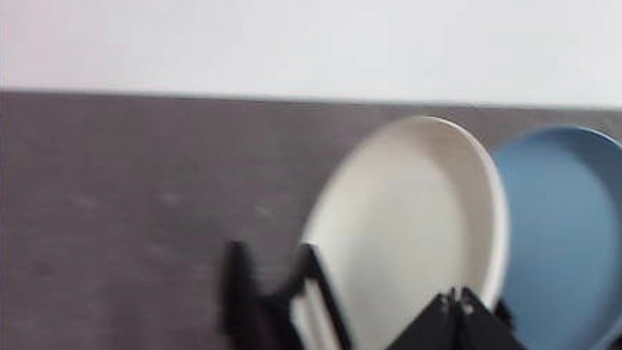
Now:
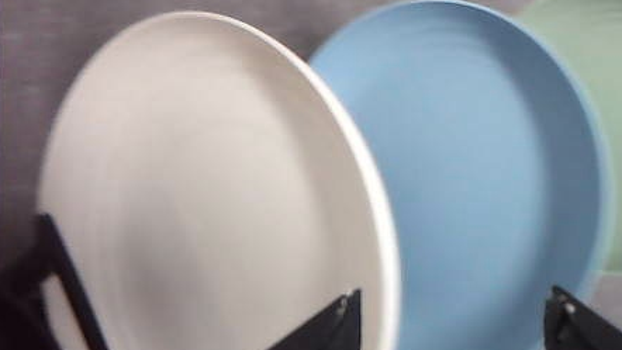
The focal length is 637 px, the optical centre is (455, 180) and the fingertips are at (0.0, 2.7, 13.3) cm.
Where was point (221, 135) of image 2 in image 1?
[415, 193]
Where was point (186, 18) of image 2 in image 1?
[405, 124]
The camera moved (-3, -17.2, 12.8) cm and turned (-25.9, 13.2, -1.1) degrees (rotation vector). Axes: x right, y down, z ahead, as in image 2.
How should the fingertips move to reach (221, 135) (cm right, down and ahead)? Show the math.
Match in image 1: (415, 193)
Lens distortion: small
With the camera's turn undone = (415, 193) rotated by (25.9, -13.2, 1.1) degrees = (250, -124)
Parallax in y = -124 − 135 = -259 px
Pixels from centre = -124 − 180 = -304 px
Depth = (focal length × move down − pixels from centre × move ahead) / parallax = (637 × (-17.2) − (-304) × 12.8) / (-259) = (-10956.4 − (-3891.2)) / (-259) = -7065.2 / (-259) = 27.3 cm
Right of the camera = (x − centre x) × depth / focal length = (221 − 455) × 27.3 / 637 = -10.0 cm
Down from the camera = (y − centre y) × depth / focal length = (135 − 180) × 27.3 / 637 = -1.9 cm
From the fingertips = (right, down, depth) − fingertips = (-10.0, -1.9, 27.3) − (0.0, 2.7, 13.3) = (-10.0, -4.6, 14.0) cm
Is that point where the fingertips would close? no
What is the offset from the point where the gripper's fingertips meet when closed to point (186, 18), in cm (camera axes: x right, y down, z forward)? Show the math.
Match in image 1: (405, 124)
Lens distortion: small
With the camera's turn undone = (405, 124) rotated by (25.9, -13.2, 1.1) degrees = (232, -218)
Parallax in y = -218 − 18 = -236 px
Pixels from centre = -218 − 180 = -398 px
Depth = (focal length × move down − pixels from centre × move ahead) / parallax = (637 × (-17.2) − (-398) × 12.8) / (-236) = (-10956.4 − (-5094.4)) / (-236) = -5862 / (-236) = 24.8 cm
Right of the camera = (x − centre x) × depth / focal length = (186 − 455) × 24.8 / 637 = -10.5 cm
Down from the camera = (y − centre y) × depth / focal length = (18 − 180) × 24.8 / 637 = -6.3 cm
From the fingertips = (right, down, depth) − fingertips = (-10.5, -6.3, 24.8) − (0.0, 2.7, 13.3) = (-10.5, -9.0, 11.5) cm
Is that point where the fingertips would close? no
